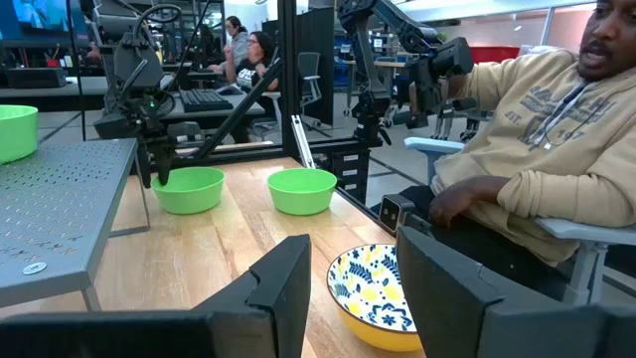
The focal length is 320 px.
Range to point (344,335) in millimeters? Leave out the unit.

298

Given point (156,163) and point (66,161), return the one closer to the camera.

point (66,161)

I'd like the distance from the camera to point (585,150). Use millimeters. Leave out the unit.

507

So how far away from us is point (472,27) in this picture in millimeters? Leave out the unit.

3650

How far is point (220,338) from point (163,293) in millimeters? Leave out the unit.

362

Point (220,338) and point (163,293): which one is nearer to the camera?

point (220,338)

